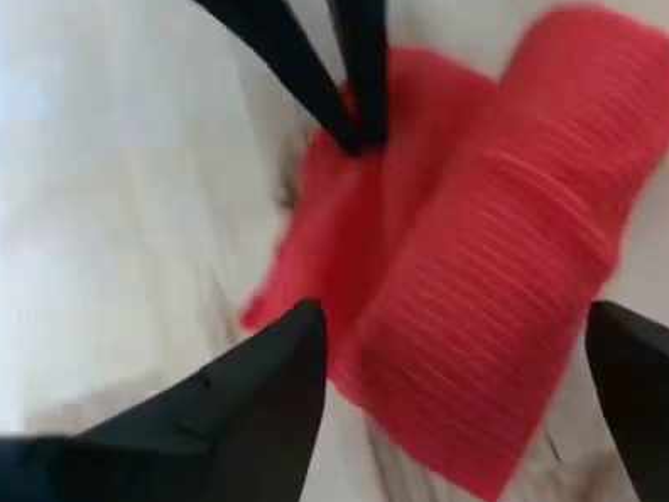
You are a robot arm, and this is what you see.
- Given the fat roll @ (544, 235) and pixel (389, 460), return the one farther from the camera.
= pixel (389, 460)
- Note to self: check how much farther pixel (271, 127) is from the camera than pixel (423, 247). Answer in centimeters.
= 6
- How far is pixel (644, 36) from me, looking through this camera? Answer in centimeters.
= 11
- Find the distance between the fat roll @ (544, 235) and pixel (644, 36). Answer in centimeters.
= 5
